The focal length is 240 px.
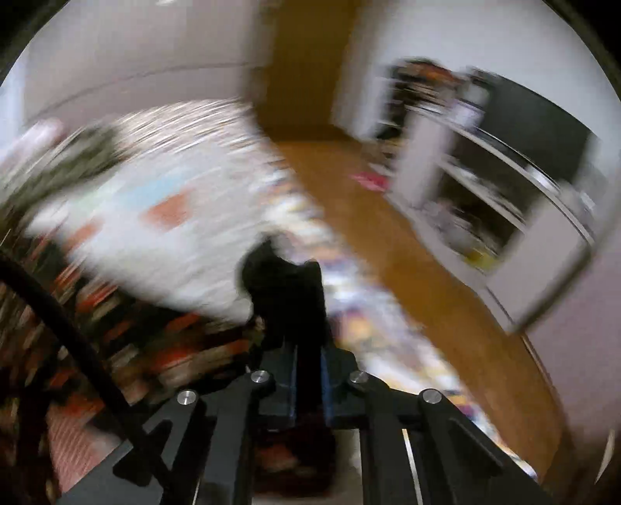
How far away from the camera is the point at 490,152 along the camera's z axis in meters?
0.85

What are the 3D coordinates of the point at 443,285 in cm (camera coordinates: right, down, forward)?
(68.1, 9.0, 105.6)

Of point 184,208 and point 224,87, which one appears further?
point 224,87

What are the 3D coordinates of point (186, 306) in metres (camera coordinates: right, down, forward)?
(-0.095, 0.030, 0.169)

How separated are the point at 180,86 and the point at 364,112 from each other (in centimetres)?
183.4

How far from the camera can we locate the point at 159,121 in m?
0.59

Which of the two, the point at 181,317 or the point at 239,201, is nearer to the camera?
the point at 181,317

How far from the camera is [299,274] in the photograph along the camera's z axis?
3.86 inches

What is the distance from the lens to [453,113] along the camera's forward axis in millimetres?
926

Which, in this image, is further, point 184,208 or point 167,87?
point 167,87

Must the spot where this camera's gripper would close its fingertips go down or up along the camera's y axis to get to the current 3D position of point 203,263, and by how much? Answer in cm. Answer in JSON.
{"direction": "up", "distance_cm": 4.1}

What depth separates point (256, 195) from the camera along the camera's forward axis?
290 millimetres

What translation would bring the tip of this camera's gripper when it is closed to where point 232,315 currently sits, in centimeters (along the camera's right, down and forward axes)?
(-5.7, -0.1, 4.2)

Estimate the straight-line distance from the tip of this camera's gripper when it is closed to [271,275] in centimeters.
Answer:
4.8

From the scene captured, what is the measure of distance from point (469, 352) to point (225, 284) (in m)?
1.05

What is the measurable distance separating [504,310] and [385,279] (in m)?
0.72

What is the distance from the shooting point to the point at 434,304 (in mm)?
965

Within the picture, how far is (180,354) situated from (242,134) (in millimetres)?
525

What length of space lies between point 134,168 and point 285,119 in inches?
93.66

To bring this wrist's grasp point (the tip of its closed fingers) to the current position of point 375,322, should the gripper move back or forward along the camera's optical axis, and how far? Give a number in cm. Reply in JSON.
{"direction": "forward", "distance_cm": 7.6}

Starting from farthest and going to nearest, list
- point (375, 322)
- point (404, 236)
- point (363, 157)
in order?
point (363, 157) > point (404, 236) > point (375, 322)

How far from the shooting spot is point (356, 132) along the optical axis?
7.600 ft

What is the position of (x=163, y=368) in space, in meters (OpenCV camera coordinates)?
(-0.101, 0.071, 0.136)

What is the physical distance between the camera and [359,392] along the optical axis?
0.07 m

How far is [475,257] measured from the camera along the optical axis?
3.486 ft

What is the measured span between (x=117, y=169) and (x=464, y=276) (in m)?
1.48

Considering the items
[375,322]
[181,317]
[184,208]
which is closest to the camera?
[181,317]
